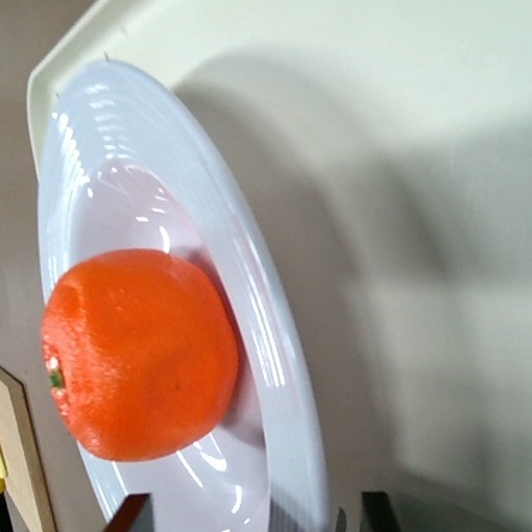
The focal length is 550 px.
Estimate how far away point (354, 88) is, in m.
0.134
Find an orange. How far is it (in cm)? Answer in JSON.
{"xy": [140, 349], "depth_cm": 17.1}
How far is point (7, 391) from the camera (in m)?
0.653
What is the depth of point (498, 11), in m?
0.101
